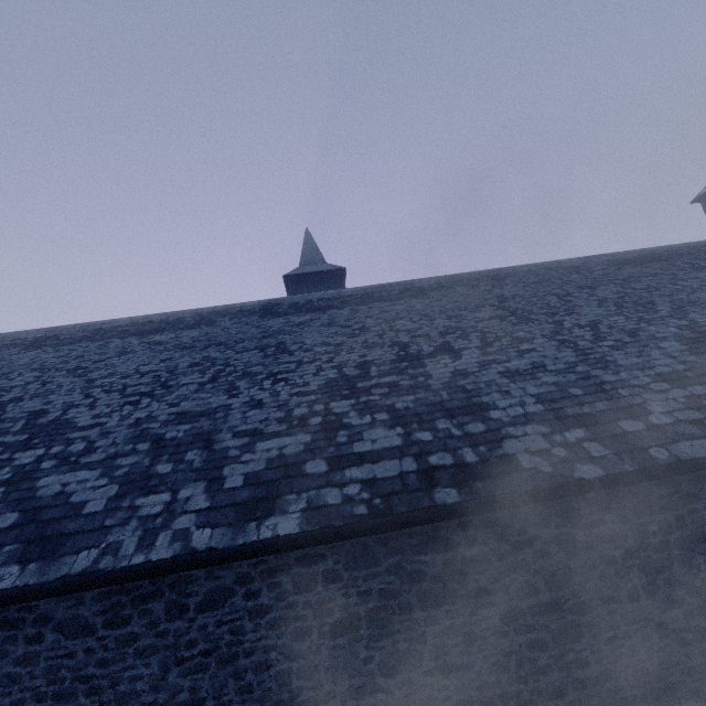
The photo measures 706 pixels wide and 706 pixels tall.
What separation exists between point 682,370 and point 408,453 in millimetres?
5699

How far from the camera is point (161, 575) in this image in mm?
4266

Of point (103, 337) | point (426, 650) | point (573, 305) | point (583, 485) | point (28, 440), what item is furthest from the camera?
point (103, 337)

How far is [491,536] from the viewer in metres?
4.72

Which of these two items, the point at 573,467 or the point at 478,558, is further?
the point at 573,467

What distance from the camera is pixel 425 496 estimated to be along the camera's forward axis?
15.7 feet

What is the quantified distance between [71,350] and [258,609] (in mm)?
9887

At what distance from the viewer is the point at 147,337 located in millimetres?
10891

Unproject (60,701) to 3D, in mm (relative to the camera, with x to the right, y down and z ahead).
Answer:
(-3367, 4002, 4059)

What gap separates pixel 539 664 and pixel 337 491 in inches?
128

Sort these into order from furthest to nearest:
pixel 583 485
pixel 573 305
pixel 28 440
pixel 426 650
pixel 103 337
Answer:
pixel 103 337, pixel 573 305, pixel 28 440, pixel 583 485, pixel 426 650

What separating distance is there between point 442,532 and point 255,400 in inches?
169

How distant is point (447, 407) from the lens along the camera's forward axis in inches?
251

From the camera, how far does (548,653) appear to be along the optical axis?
4418 mm

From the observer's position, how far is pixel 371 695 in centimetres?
422

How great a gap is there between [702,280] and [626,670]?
10.8 meters

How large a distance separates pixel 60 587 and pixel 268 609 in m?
2.46

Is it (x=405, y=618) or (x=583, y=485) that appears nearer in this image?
(x=405, y=618)

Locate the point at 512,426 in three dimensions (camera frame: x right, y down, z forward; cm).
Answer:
(263, 121, 582)

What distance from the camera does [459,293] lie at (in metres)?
11.6

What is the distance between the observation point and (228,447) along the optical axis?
19.7 feet

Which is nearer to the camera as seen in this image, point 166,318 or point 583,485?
point 583,485

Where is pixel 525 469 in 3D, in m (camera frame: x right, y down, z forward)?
(2.46, 1.66, 5.04)
